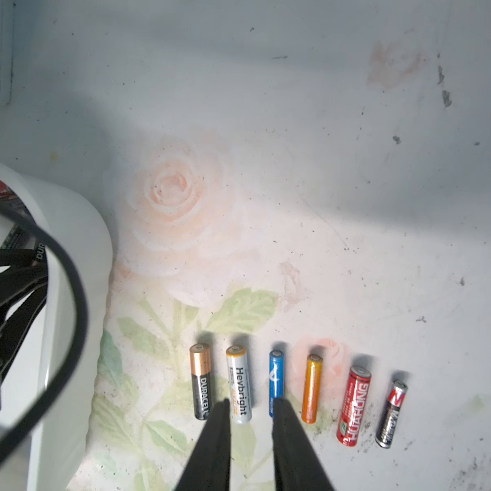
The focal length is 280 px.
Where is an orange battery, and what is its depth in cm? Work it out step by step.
Pixel: (313, 360)
Endpoints: (308, 423), (315, 354)
Apparent span = sqrt((315 - 308)^2 + (423 - 354)^2) = 69 px
Physical span: about 4.6 cm
Distance from the camera = focal length * physical span / apparent span = 280 * 4.6 / 69 = 18.7 cm
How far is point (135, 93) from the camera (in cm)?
18.3
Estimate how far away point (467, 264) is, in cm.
17.0
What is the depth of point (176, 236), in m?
0.191
